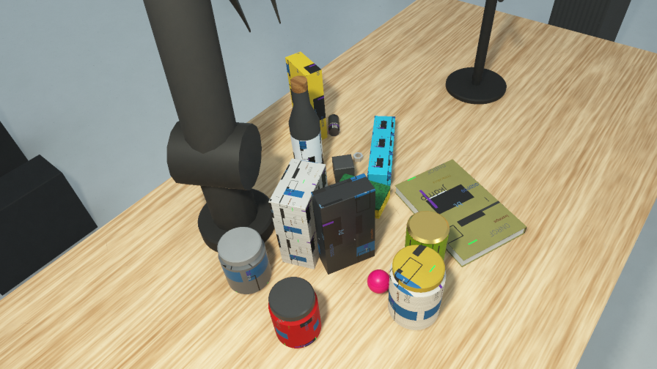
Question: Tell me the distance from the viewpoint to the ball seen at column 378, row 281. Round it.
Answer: roughly 31 in

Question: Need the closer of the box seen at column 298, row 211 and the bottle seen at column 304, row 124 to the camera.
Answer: the box

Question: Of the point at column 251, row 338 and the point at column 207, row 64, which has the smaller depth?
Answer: the point at column 207, row 64

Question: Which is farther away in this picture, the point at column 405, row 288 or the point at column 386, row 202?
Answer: the point at column 386, row 202

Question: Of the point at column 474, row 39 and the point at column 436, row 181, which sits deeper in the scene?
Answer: the point at column 474, row 39

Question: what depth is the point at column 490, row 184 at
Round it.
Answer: roughly 38 in

